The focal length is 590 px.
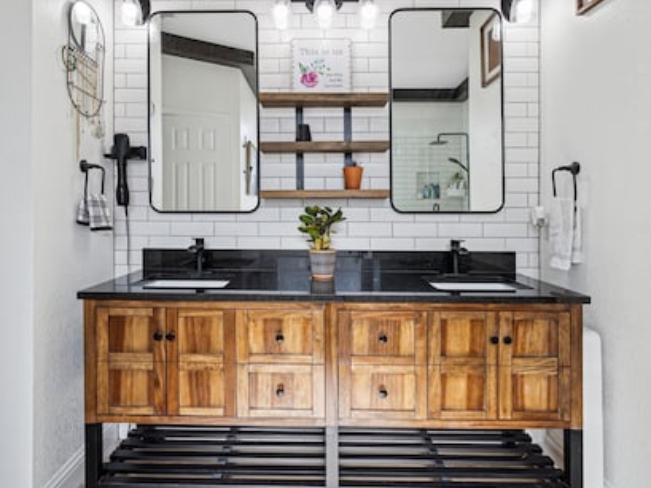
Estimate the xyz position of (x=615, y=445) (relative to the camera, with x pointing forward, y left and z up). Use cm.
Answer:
(243, -116, -81)

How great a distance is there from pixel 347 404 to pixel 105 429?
55.0 inches

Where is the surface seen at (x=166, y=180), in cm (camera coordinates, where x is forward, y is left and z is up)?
(305, 84, 34)

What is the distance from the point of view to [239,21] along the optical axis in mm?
3027

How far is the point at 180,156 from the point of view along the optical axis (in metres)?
3.04

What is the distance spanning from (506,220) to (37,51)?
7.65 ft

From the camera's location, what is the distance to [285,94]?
2.95 m

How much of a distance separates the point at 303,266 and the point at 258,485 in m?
1.11

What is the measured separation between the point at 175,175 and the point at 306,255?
0.81 m

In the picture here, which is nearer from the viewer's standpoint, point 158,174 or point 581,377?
point 581,377

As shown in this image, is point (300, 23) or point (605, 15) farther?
point (300, 23)

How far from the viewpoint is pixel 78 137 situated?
2.64 m

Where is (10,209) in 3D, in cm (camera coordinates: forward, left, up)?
(221, 121, 14)

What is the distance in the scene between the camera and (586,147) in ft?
8.44

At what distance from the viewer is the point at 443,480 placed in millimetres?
2420

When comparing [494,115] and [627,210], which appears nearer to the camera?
[627,210]

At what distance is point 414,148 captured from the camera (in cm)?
305

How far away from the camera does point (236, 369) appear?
234cm

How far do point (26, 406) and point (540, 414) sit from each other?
2.00 metres

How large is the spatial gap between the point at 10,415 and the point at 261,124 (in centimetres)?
177

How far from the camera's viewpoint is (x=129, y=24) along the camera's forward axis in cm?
300
